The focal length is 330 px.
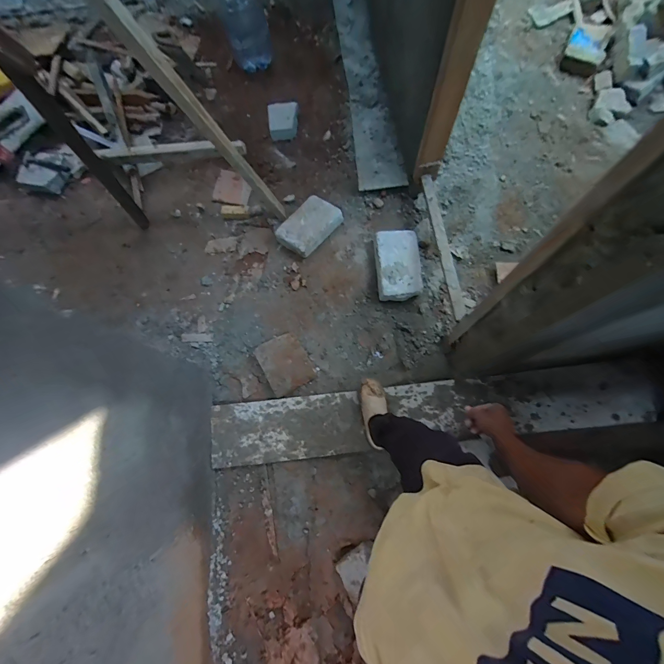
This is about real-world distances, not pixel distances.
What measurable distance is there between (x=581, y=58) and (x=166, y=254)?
8.059 feet

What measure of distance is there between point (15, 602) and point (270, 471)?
2.729 feet

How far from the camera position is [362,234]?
159.8 cm

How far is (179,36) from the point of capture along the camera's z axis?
194.1cm

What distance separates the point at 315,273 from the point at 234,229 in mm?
472

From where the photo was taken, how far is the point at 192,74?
188.1 centimetres

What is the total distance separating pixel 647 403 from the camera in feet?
3.947

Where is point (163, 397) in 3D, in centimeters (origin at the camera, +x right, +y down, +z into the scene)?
(-52.2, 20.3, 100.8)

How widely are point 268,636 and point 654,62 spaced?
3.063 m

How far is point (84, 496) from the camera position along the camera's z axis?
68.3cm

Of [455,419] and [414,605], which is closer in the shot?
[414,605]

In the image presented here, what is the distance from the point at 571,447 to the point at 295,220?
1.386 m

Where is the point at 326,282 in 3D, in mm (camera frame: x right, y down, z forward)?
(-26, -236, 1546)

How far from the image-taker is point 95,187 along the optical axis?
1.737 metres

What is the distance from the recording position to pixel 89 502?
27.32 inches

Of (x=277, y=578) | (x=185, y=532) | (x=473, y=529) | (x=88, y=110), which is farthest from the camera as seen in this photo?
(x=88, y=110)

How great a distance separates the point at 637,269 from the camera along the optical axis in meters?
0.495

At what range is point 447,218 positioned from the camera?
1614mm

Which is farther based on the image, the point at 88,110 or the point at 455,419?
the point at 88,110

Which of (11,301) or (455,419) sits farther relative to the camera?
(455,419)

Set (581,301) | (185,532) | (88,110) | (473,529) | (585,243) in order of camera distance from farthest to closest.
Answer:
(88,110)
(185,532)
(581,301)
(585,243)
(473,529)

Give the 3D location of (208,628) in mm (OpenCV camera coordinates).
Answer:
(-434, 1039, 1142)

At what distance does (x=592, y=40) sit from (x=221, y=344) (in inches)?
101.20
